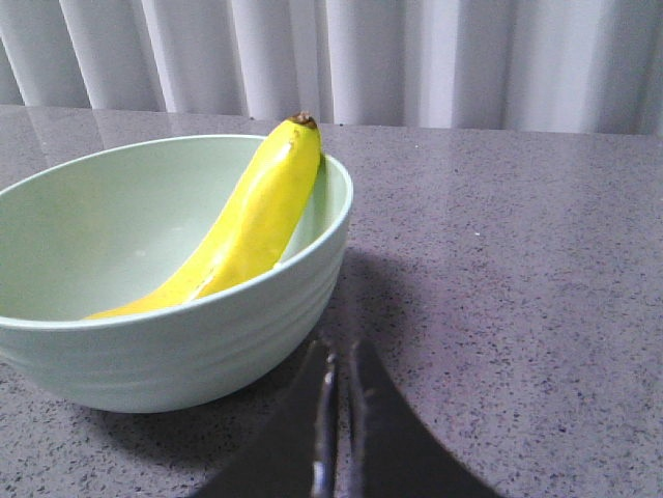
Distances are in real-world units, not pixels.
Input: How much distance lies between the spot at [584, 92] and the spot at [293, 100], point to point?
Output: The distance of the spot at [584, 92] from the spot at [293, 100] is about 35.3 cm.
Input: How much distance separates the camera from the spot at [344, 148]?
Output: The camera is separated from the spot at [344, 148] by 58.0 cm.
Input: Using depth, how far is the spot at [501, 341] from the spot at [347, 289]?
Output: Measured in 3D, the distance from the spot at [501, 341] to the spot at [347, 289] is 10.4 cm.
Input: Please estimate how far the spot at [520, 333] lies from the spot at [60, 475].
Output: The distance separating the spot at [520, 333] and the spot at [60, 475] is roughly 24.7 cm.
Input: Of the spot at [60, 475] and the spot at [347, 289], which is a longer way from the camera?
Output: Between the spot at [347, 289] and the spot at [60, 475], the one that lies farther from the camera is the spot at [347, 289].
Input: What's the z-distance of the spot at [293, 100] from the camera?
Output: In camera coordinates, the spot at [293, 100] has a depth of 68.6 cm.
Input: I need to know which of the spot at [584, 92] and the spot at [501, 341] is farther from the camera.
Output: Of the two, the spot at [584, 92] and the spot at [501, 341], the farther is the spot at [584, 92].
